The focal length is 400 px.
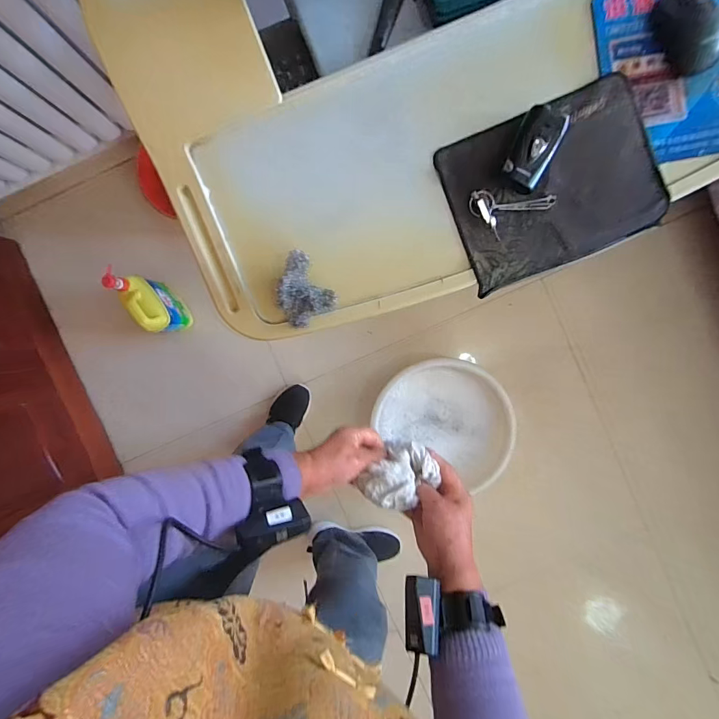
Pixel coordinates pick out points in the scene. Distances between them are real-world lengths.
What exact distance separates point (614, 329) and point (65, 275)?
1.606 meters

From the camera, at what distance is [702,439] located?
3.665ft

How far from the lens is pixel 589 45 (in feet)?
1.569

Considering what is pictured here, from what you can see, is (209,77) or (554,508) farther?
(554,508)

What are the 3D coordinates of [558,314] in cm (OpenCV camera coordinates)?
(56.3, -12.6, 115.5)

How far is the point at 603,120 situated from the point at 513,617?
134.1 centimetres

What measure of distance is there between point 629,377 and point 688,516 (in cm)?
42.6

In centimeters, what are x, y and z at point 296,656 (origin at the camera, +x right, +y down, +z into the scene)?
(-3.9, 18.3, 24.9)

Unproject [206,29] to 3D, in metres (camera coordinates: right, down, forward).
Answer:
(-0.173, -0.373, 0.450)

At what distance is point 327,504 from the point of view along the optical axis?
119.0 cm

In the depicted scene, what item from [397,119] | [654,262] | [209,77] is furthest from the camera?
[654,262]

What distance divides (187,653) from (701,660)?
63.58 inches

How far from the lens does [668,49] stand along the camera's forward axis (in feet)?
1.544

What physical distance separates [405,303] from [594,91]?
0.332m

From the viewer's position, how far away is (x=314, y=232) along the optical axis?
58.5 centimetres

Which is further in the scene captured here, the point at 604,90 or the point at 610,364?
the point at 610,364

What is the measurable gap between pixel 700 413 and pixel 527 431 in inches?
17.30

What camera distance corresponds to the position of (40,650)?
0.555 ft

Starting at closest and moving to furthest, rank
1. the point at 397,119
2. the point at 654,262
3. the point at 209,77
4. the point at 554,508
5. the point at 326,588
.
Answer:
the point at 209,77, the point at 397,119, the point at 326,588, the point at 654,262, the point at 554,508

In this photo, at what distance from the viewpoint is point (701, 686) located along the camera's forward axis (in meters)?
1.176

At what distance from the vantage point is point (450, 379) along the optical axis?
1.106 meters

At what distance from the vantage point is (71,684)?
0.143 meters
